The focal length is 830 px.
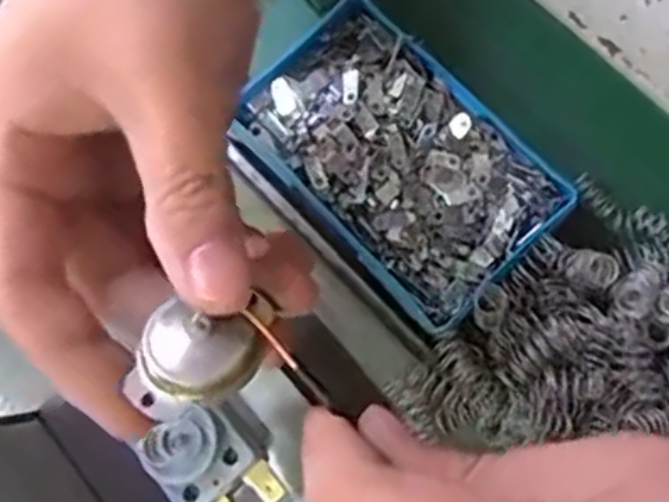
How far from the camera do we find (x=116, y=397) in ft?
0.626

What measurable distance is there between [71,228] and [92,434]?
0.307 ft

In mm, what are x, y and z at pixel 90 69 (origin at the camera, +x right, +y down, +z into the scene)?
(-53, -41, 185)

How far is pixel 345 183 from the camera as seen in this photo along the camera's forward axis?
0.991 ft

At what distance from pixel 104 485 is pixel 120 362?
9.0 cm

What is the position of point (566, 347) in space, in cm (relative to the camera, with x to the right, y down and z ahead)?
(7.4, 2.9, 25.9)

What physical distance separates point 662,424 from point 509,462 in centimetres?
10.4

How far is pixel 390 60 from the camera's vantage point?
0.981 ft

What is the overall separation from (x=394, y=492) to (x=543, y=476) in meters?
0.036

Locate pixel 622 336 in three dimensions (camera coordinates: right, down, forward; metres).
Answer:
(0.095, 0.027, 0.267)

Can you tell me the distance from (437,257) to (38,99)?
0.496ft

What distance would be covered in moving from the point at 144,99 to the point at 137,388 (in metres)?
0.063

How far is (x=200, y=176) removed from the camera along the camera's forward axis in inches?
7.32

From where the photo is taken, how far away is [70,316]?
192 mm

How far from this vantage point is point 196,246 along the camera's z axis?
184mm

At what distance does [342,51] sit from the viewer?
30.7cm

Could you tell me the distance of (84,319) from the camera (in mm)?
193

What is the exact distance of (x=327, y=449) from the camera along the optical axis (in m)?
0.176
